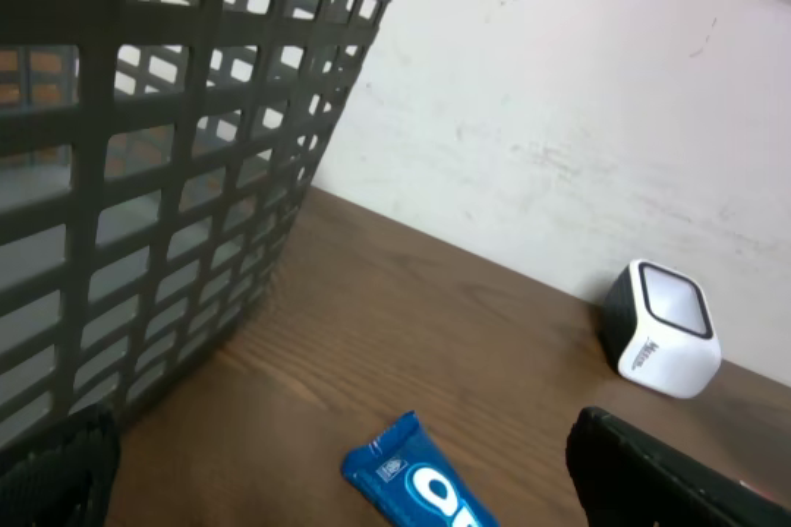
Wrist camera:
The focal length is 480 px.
**The blue Oreo pack left of the gripper?**
nope

**What advance is still needed to bring the fingertips level with the blue Oreo pack?**
approx. 120 mm

